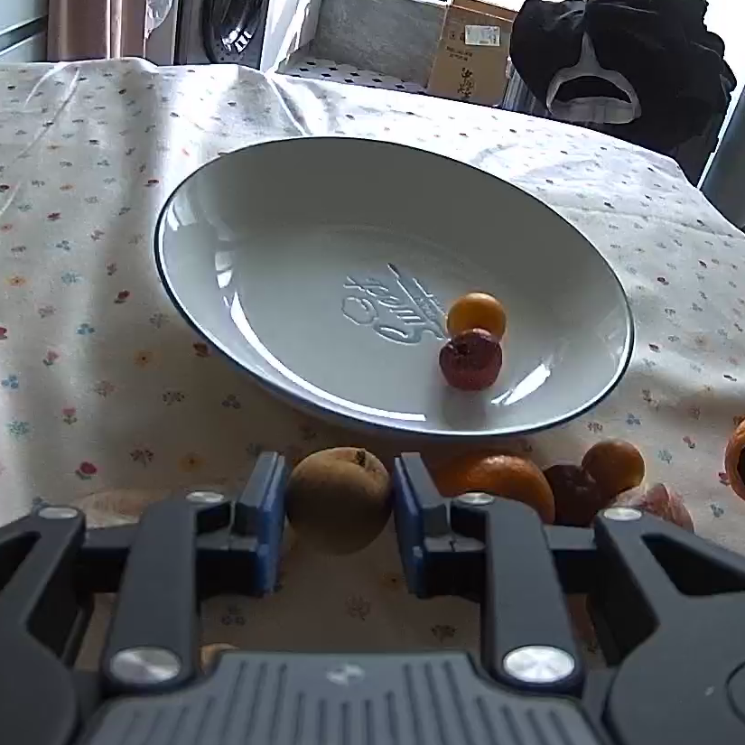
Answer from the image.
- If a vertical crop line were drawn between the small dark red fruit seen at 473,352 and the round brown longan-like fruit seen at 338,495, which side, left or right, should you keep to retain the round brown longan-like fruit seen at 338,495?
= left
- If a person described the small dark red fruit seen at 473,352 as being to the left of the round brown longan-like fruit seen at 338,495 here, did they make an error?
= yes
